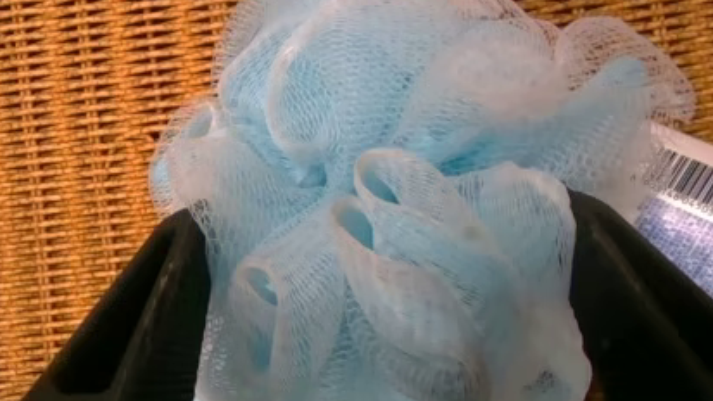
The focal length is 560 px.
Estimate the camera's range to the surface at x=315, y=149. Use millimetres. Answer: Estimated at 120 mm.
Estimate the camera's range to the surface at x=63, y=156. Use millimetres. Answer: Estimated at 224 mm.
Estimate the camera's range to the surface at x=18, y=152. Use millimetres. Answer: Estimated at 224 mm.
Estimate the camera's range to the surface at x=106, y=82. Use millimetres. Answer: Estimated at 225 mm.
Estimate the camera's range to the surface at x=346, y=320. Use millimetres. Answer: Estimated at 111 mm.
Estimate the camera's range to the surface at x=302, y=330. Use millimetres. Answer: Estimated at 111 mm.
